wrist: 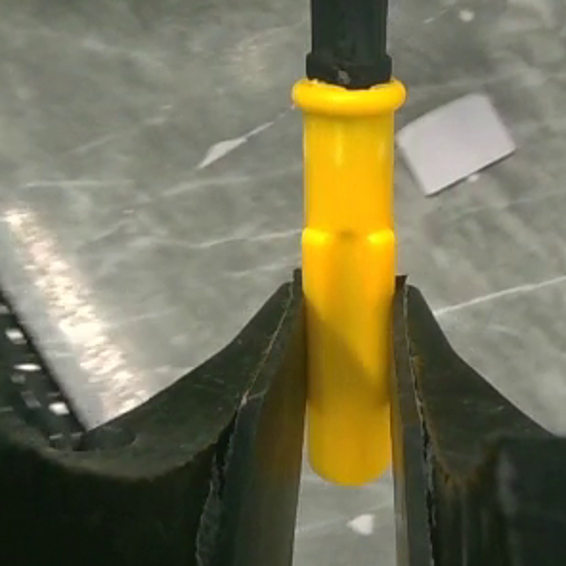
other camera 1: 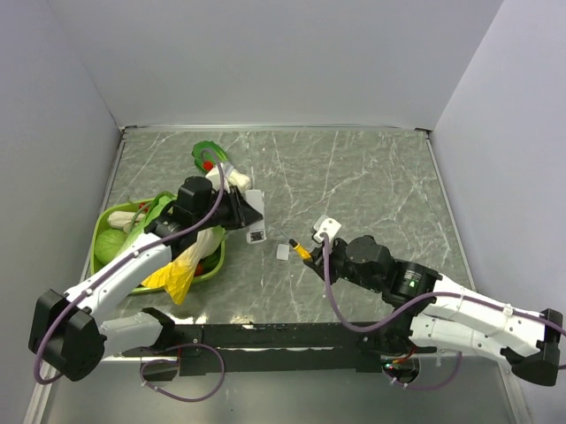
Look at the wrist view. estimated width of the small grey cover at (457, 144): 1.4 in
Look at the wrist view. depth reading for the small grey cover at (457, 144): 14.0 in
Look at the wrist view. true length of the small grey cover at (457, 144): 2.0 in
